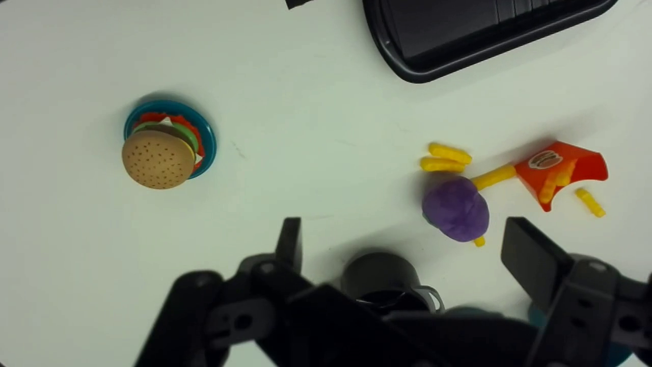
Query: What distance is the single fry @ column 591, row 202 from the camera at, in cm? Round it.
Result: 50
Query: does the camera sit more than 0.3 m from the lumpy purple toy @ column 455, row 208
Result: Yes.
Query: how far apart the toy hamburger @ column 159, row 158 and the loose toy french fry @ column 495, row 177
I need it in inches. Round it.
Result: 15
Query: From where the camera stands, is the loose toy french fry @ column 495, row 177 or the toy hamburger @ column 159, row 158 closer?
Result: toy hamburger
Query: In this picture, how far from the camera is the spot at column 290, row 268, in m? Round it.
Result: 0.12
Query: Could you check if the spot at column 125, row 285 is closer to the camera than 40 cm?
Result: No.
